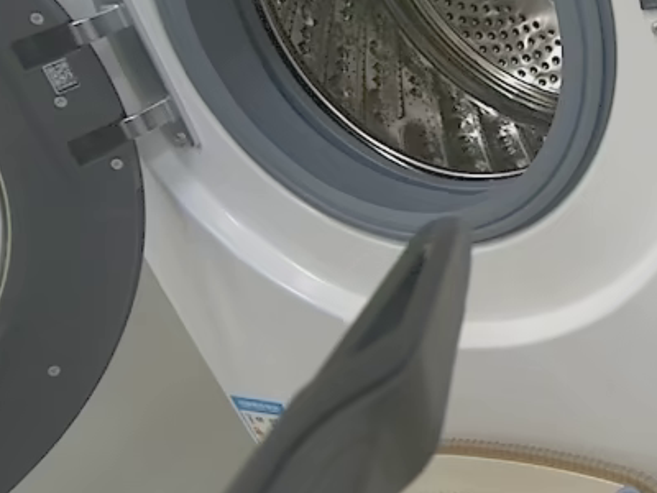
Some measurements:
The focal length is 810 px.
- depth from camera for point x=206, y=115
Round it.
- I'd estimate 66 cm.
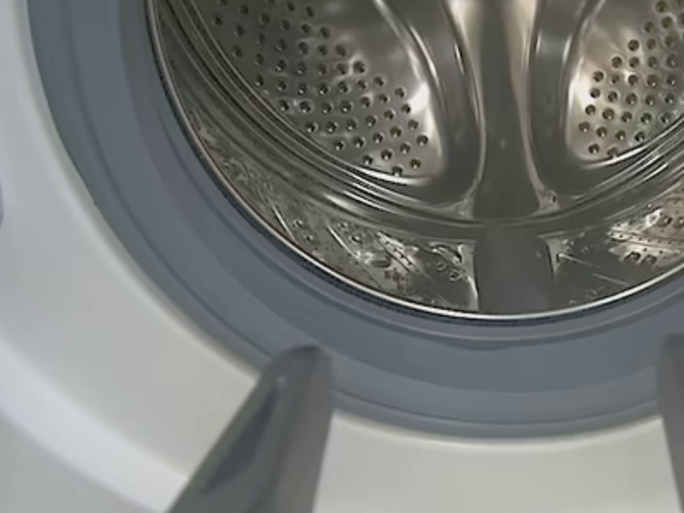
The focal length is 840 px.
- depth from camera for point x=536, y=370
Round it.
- I'd estimate 38 cm.
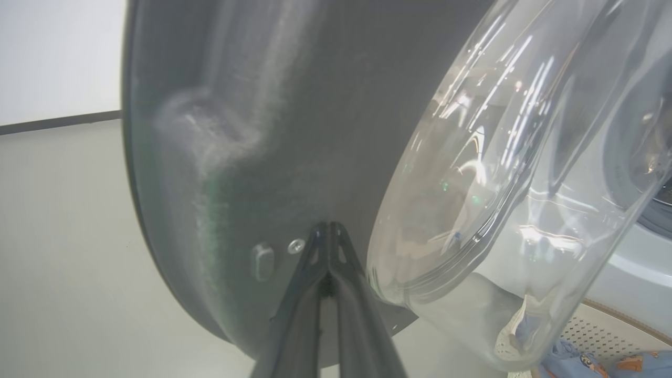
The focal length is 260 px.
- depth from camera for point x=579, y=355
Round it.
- I'd estimate 47 cm.
